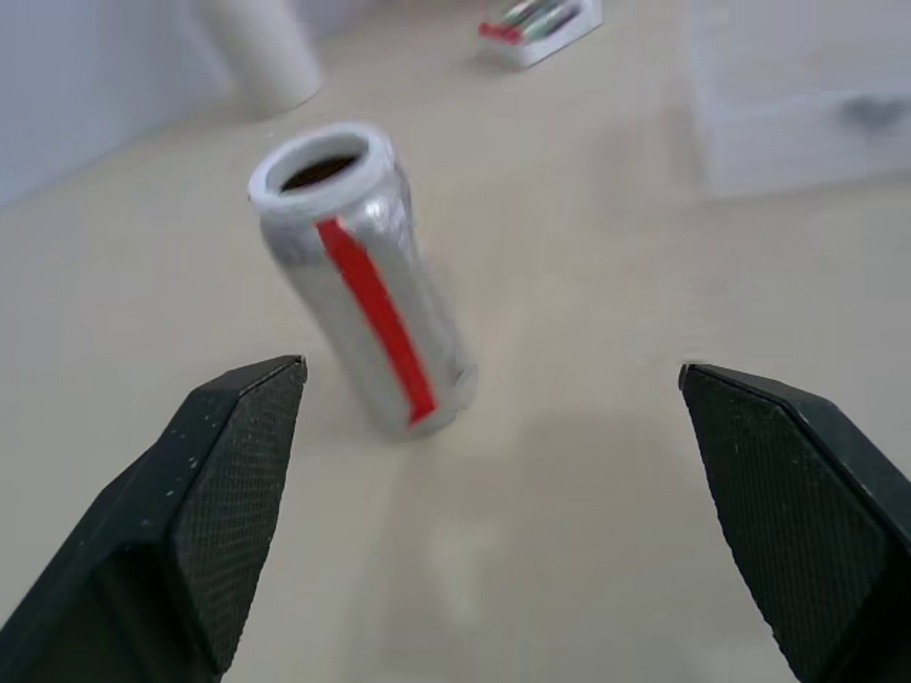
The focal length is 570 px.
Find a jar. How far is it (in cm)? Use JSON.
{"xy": [362, 269], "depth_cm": 15.6}
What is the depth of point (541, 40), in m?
0.391
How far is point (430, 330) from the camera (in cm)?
18.1
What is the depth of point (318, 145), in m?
0.163
